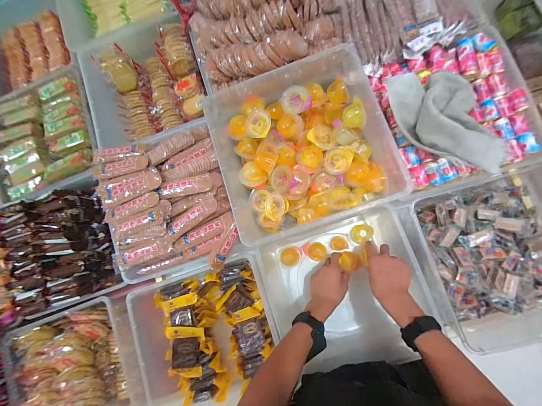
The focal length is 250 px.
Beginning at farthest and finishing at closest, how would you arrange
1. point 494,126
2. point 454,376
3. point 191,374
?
point 191,374, point 494,126, point 454,376

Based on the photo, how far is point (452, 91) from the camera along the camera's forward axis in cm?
43.7

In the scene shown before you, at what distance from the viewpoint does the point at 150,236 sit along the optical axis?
528 millimetres

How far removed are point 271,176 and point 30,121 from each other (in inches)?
25.57

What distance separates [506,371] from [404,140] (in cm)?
120.7

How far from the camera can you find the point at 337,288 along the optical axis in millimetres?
524

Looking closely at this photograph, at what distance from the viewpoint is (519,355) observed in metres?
1.036

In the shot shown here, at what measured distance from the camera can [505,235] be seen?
0.498m

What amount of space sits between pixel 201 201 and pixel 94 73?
16.60 inches

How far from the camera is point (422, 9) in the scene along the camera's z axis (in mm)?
472

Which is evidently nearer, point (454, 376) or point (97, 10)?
point (454, 376)

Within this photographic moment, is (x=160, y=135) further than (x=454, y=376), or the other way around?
(x=160, y=135)

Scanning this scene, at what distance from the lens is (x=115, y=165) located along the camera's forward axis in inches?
21.20

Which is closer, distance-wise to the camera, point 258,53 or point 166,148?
point 258,53

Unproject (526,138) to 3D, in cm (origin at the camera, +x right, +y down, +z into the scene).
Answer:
(46.6, -11.7, 45.5)

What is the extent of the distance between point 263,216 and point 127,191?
11.06 inches

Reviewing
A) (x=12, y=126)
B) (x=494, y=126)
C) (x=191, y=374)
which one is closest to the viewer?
(x=494, y=126)

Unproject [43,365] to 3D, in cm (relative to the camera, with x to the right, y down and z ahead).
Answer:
(-52.3, 37.4, 57.2)

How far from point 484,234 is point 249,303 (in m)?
0.501

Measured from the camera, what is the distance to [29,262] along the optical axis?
60.0cm

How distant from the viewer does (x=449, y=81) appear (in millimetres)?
428

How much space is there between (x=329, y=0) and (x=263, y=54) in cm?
19.1

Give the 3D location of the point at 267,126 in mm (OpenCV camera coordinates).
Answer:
(-7, -151, 487)
